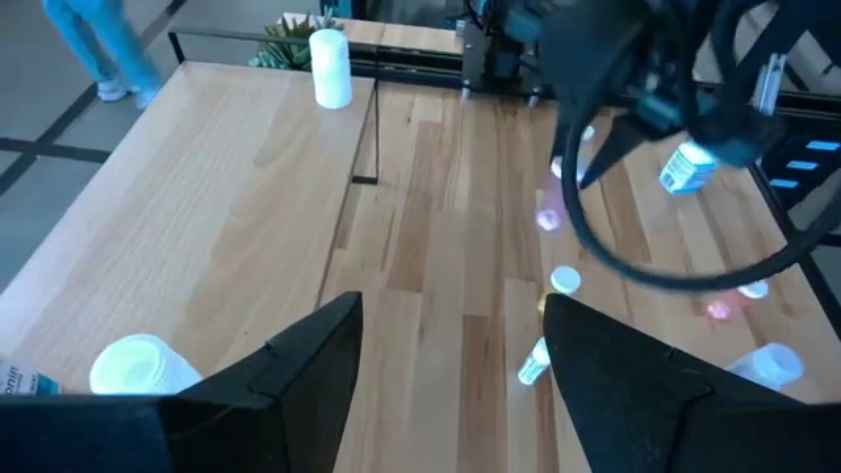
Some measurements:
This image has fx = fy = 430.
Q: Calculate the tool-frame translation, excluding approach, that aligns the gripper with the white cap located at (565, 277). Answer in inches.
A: Move 4.9 inches right and 4.5 inches down.
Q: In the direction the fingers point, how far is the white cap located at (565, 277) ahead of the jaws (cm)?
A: Close to 27.0 centimeters.
